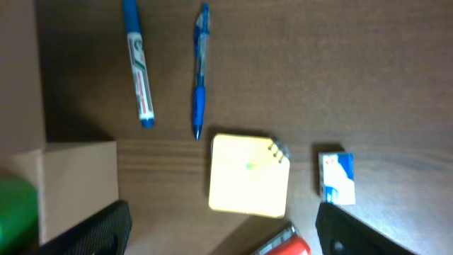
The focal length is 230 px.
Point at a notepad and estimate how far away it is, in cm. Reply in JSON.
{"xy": [250, 161], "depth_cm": 23.9}
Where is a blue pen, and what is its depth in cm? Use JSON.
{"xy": [202, 25], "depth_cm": 24.3}
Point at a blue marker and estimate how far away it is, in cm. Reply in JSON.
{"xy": [136, 60], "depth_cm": 24.4}
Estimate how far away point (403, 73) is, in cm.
23.5
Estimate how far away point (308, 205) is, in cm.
24.9
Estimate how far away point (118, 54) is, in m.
0.261
